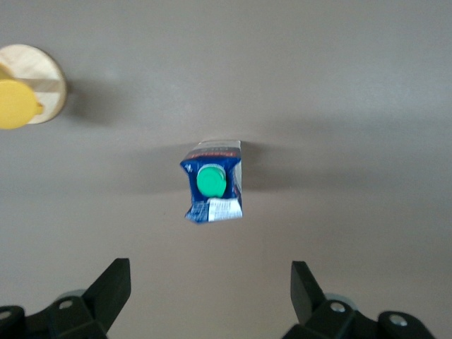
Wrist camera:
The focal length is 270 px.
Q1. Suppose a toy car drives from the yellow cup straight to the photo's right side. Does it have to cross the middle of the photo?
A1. Yes

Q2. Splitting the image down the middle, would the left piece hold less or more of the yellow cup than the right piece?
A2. More

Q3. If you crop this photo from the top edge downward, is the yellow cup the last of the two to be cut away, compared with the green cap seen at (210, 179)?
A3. No

